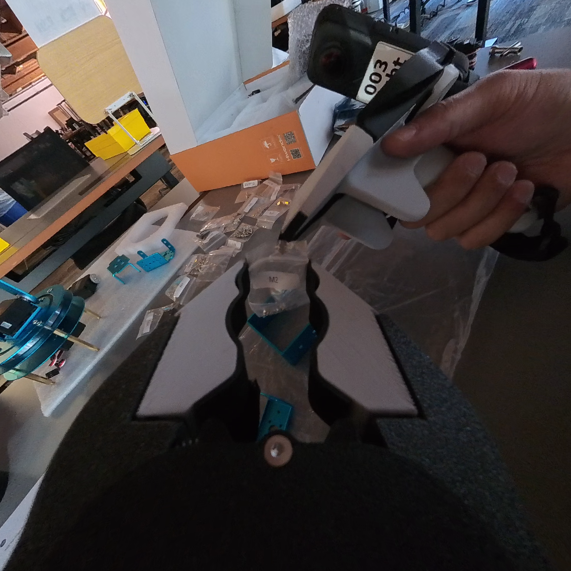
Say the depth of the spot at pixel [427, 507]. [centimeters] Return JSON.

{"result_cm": 4.4}

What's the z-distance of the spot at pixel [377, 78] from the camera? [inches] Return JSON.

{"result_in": 7.5}

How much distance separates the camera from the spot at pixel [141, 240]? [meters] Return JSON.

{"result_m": 0.457}

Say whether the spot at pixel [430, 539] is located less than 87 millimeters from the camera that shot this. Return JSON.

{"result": true}

